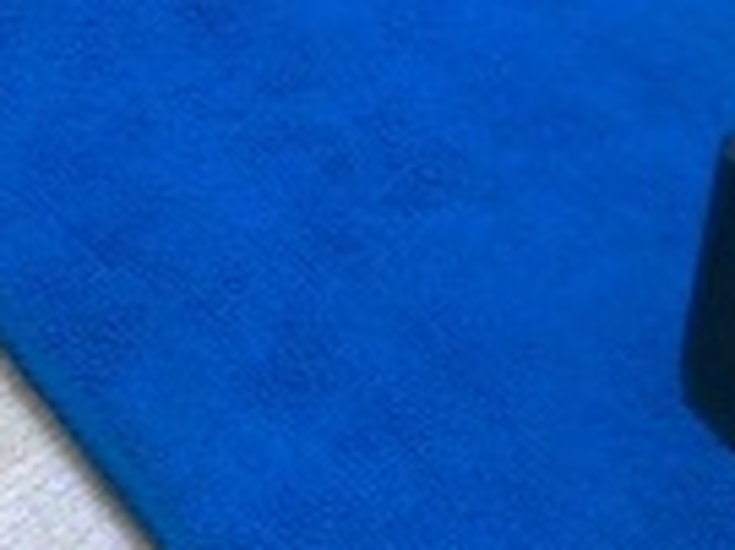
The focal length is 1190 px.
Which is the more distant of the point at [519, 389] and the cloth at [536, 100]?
cloth at [536, 100]
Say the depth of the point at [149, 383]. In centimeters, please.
19.1
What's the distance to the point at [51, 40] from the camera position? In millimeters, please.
217
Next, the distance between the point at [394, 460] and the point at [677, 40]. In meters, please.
0.125
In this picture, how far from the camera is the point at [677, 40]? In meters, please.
0.275
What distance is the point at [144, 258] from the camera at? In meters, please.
0.202
